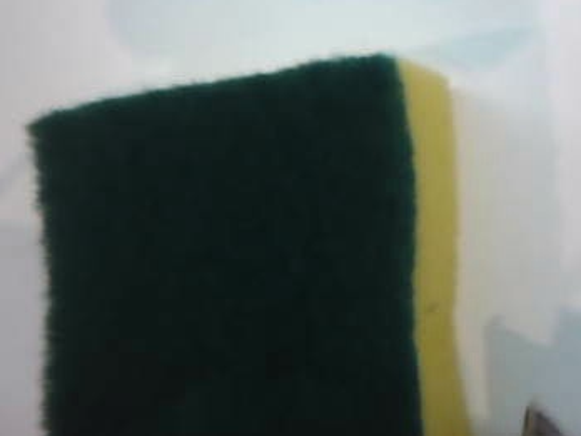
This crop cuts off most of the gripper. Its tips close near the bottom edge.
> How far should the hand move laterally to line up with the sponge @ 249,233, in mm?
Left by 4 millimetres
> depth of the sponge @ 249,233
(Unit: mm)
Approx. 118 millimetres
